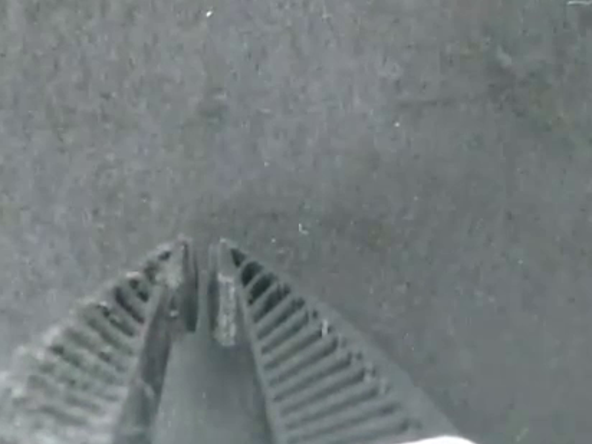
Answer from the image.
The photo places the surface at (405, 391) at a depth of 10 cm.
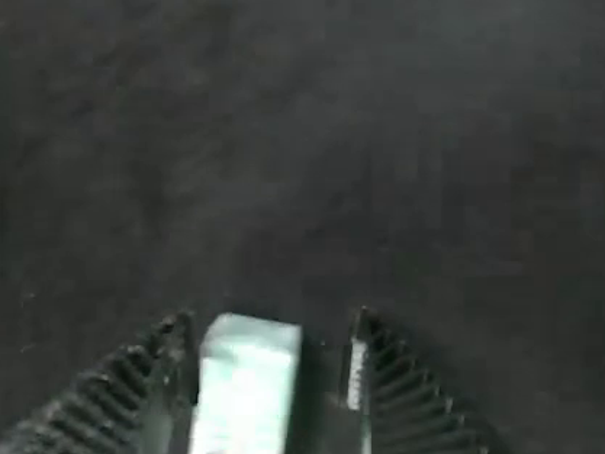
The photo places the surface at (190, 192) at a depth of 13 cm.
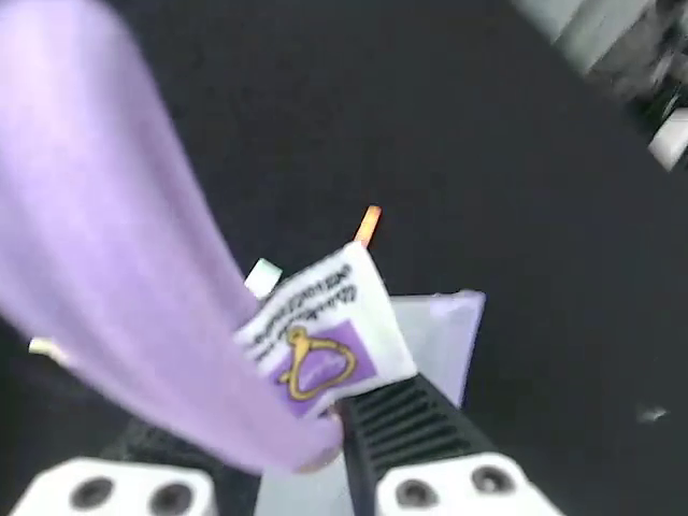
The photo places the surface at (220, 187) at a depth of 32 cm.
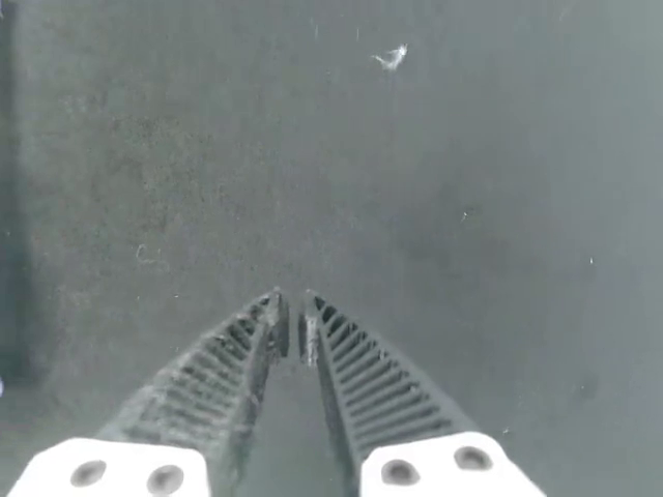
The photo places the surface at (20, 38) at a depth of 25 cm.
